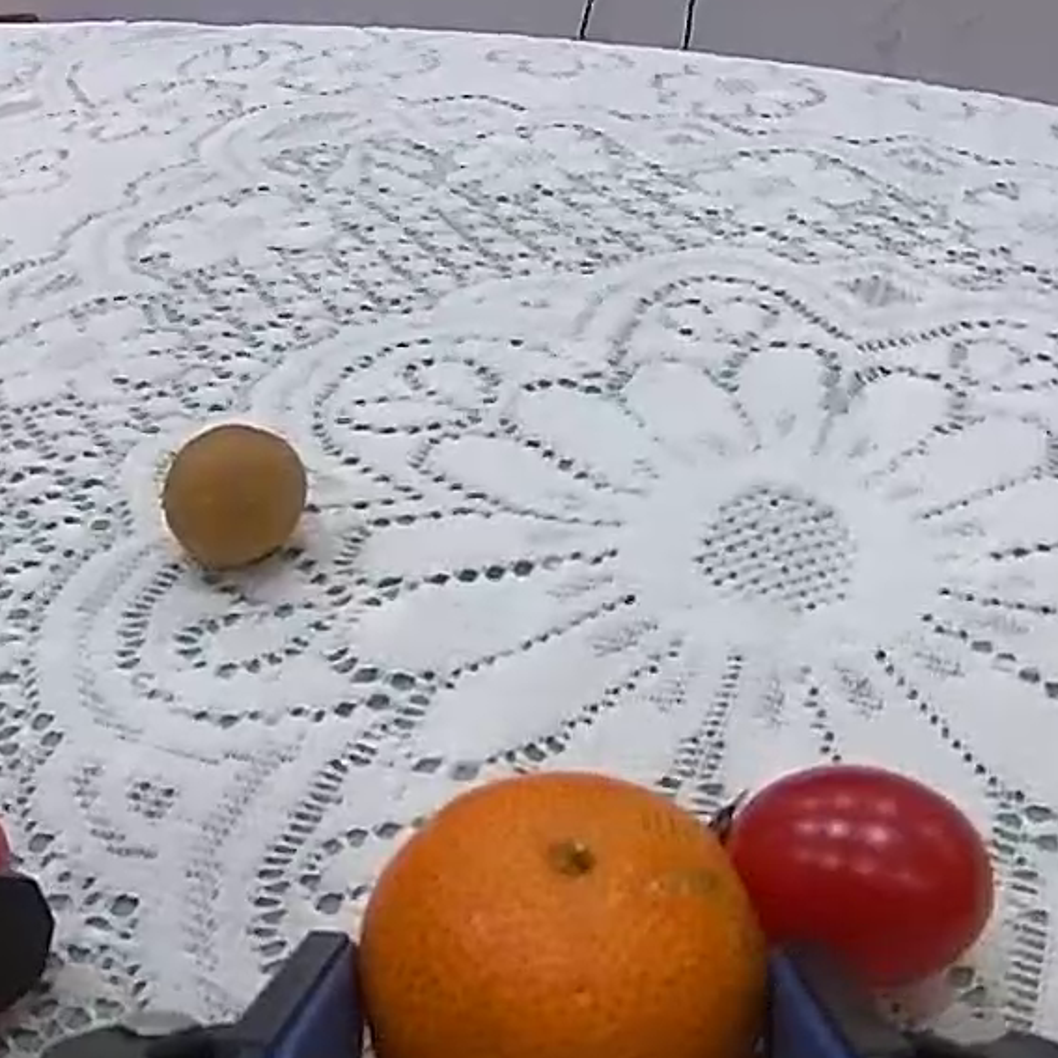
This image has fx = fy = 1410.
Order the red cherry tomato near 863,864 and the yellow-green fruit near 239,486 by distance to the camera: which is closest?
the red cherry tomato
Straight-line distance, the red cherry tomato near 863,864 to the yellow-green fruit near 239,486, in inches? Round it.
5 inches
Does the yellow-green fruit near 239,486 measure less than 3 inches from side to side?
yes
